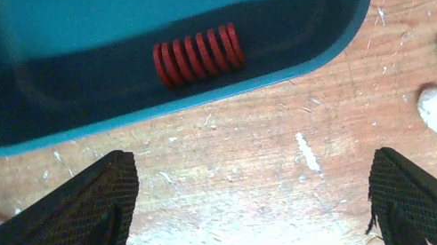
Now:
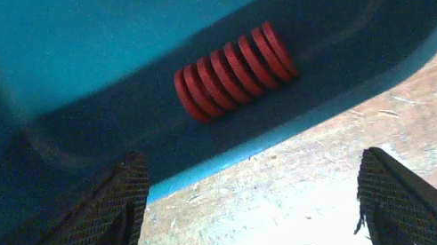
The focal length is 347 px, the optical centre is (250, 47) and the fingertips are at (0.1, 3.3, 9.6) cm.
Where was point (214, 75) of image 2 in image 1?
[184, 52]
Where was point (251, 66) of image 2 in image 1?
[213, 52]
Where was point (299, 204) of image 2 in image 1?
[226, 169]
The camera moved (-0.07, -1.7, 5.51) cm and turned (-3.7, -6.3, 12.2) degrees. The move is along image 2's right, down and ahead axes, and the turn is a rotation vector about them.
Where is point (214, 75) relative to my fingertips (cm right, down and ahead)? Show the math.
Same point in image 1: (184, 52)
Lens distortion: small
Corrected for the turn = (184, 52) rotated by (3.7, 6.3, -12.2) degrees = (223, 39)
Shift in y = 39 - 75 = -36 px
Pixels from centre = 39 - 47 = -8 px
Depth = (focal length * move down - pixels from centre * move ahead) / shift = (347 * (-1.7) - (-8) * 5.51) / (-36) = (-589.9 - (-44.08)) / (-36) = -545.82 / (-36) = 15.2 cm
Right of the camera = (x - centre x) * depth / focal length = (214 - 250) * 15.2 / 347 = -1.6 cm
Down from the camera = (y - centre y) * depth / focal length = (75 - 47) * 15.2 / 347 = 1.2 cm
From the fingertips = (right, down, depth) - fingertips = (-1.6, 1.2, 15.2) - (0.1, 3.3, 9.6) = (-1.7, -2.1, 5.6) cm
If I closed now, would that point be between the fingertips? no
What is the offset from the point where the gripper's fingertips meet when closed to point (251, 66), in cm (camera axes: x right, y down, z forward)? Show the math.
Same point in image 1: (213, 52)
Lens distortion: small
Corrected for the turn = (213, 52) rotated by (3.7, 6.3, -12.2) degrees = (251, 33)
Shift in y = 33 - 66 = -33 px
Pixels from centre = 33 - 47 = -14 px
Depth = (focal length * move down - pixels from centre * move ahead) / shift = (347 * (-1.7) - (-14) * 5.51) / (-33) = (-589.9 - (-77.14)) / (-33) = -512.76 / (-33) = 15.5 cm
Right of the camera = (x - centre x) * depth / focal length = (251 - 250) * 15.5 / 347 = 0.0 cm
Down from the camera = (y - centre y) * depth / focal length = (66 - 47) * 15.5 / 347 = 0.8 cm
From the fingertips = (right, down, depth) - fingertips = (0.0, 0.8, 15.5) - (0.1, 3.3, 9.6) = (-0.1, -2.5, 5.9) cm
If I closed now, would that point be between the fingertips? no
